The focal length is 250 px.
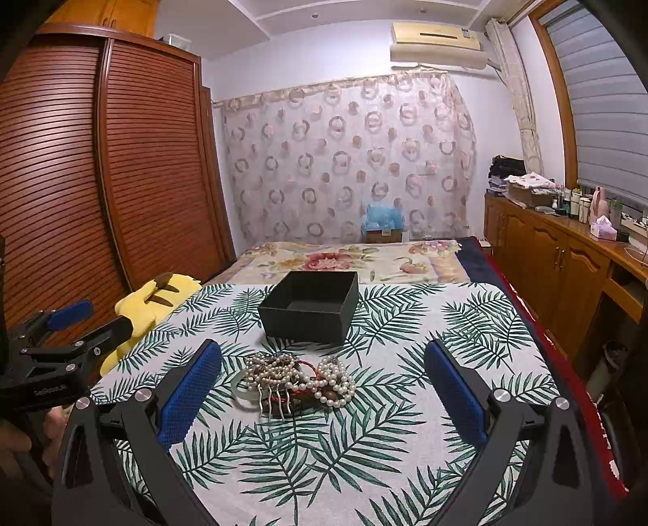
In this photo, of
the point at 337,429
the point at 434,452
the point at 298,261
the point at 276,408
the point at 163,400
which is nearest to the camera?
the point at 163,400

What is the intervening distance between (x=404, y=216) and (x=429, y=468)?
2.171 metres

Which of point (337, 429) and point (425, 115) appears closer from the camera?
point (337, 429)

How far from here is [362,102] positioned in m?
1.773

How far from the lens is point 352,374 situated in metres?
0.295

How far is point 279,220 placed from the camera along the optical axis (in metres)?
2.357

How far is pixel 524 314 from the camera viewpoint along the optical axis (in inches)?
27.68

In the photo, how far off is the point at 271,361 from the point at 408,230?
2.104 metres

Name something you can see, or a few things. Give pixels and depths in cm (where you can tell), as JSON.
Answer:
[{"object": "toothed hair comb", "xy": [278, 405], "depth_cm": 24.4}, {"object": "open black box", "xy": [310, 308]}]

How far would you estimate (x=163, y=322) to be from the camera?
0.457 meters

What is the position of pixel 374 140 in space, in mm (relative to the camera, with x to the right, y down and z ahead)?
(441, -1149, 1908)

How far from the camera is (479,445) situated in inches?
2.04

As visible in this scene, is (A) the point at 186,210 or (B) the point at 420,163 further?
(B) the point at 420,163

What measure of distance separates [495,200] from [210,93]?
2.906 metres

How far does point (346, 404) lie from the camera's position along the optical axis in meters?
0.254

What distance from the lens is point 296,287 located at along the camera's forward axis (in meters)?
0.468

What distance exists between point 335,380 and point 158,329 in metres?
0.392

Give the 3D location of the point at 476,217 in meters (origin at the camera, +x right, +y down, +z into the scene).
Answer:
(1.424, -0.513, 1.961)
